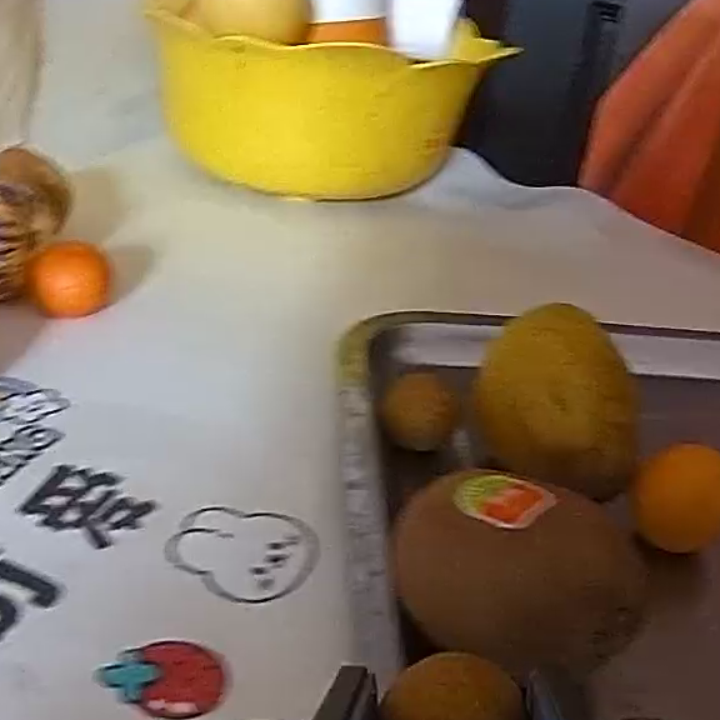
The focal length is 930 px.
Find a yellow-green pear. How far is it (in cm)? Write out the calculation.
Pixel: (555, 400)
Opposite edges: (479, 368), (637, 421)
Size in the image = √((637 - 479)² + (421 - 368)²) = 167 px
True size ≈ 5.3 cm
Depth = focal length · true size / size in the image = 930 · 5.3 / 167 = 29.5 cm
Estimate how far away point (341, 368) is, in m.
0.34
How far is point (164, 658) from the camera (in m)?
0.22
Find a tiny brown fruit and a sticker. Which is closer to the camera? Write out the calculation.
Tiny brown fruit: pixel (420, 409), depth ≈ 30.5 cm
Sticker: pixel (503, 499), depth ≈ 21.8 cm
Compare the depths: 21.8 < 30.5
Answer: sticker
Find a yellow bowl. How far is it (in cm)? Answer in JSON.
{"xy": [305, 125], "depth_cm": 45.0}
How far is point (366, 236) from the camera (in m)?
0.47
